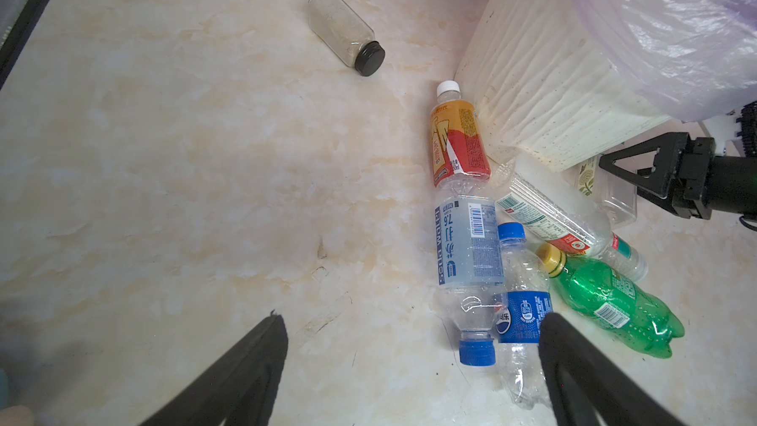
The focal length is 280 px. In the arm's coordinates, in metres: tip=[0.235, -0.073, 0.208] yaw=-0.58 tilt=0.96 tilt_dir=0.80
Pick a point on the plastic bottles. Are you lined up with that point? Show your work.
Plastic bottles: pixel (469, 245)
Spot straight below the gripper: (354, 329)
Gap right in the picture ≈ 0.096 m
Gap up in the picture ≈ 0.065 m
Picture right, in the arm's axes = (cos(yaw), sin(yaw)) = (cos(-0.58), sin(-0.58)) = (0.836, -0.548)
Picture up, in the arm's axes = (-sin(yaw), cos(yaw)) = (0.548, 0.836)
Move = gap right · picture right + gap up · picture up = 0.096 · (0.836, -0.548) + 0.065 · (0.548, 0.836) = (0.116, 0.002) m
Target = tip + move = (0.235, -0.073) + (0.116, 0.002) = (0.351, -0.071) m
Distance to move = √(0.116² + 0.002²) = 0.116 m
Lined up (within 0.02 m)? 0.116 ≥ 0.02, so no
